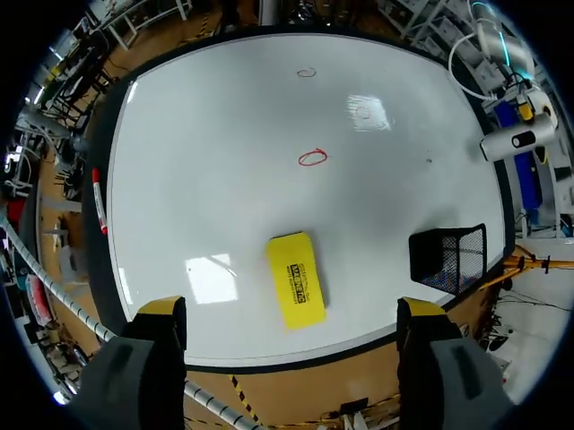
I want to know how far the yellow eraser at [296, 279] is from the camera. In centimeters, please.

19.7

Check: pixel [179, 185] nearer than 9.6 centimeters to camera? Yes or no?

No.

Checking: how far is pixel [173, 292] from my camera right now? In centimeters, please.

21.2

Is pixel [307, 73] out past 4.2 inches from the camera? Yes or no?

Yes.

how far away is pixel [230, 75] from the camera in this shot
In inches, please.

9.4

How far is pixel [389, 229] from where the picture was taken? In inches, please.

9.2

